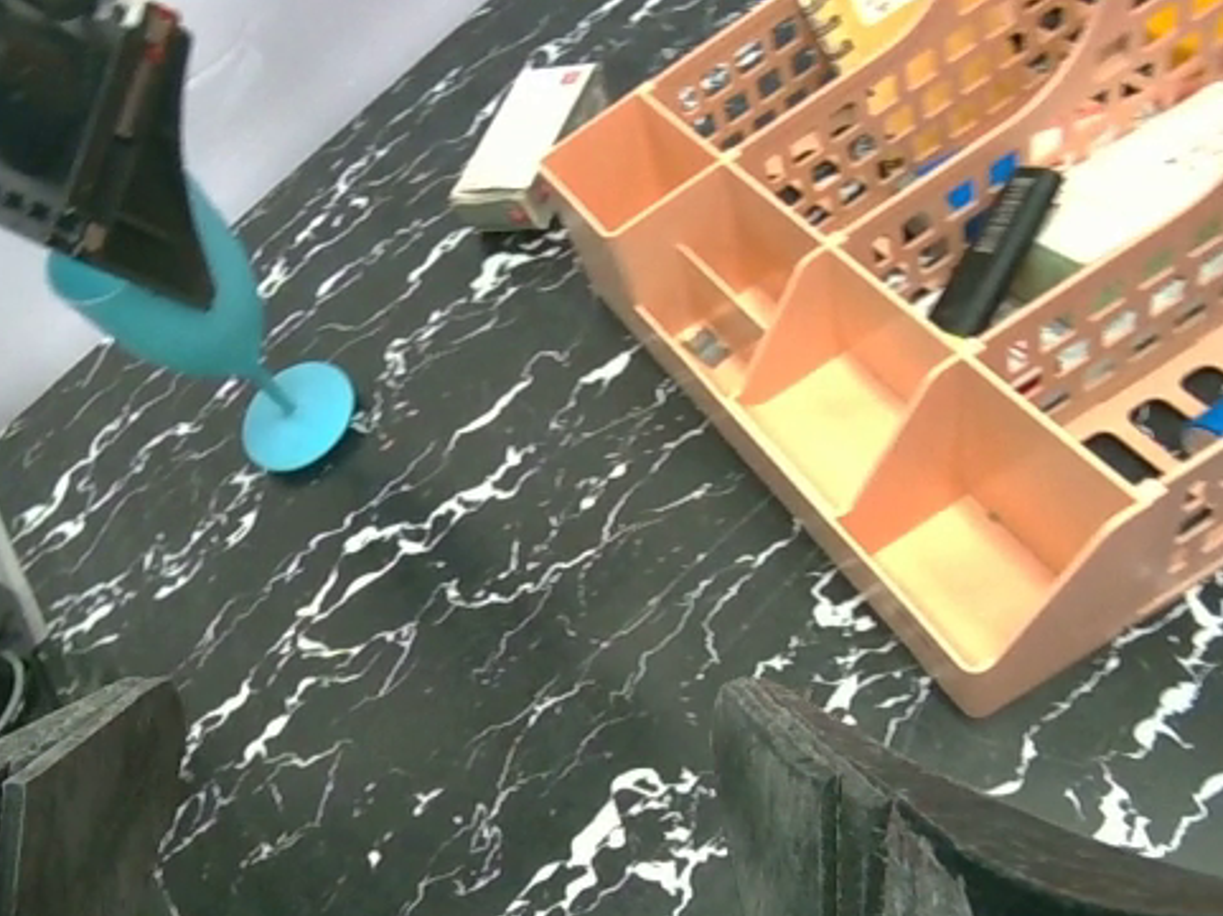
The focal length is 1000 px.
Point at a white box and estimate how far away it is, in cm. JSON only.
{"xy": [499, 192], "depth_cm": 59.3}
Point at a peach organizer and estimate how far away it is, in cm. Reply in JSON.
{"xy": [764, 204], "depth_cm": 42.6}
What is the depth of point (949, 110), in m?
0.475
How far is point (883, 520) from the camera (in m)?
0.399
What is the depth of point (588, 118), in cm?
61.7
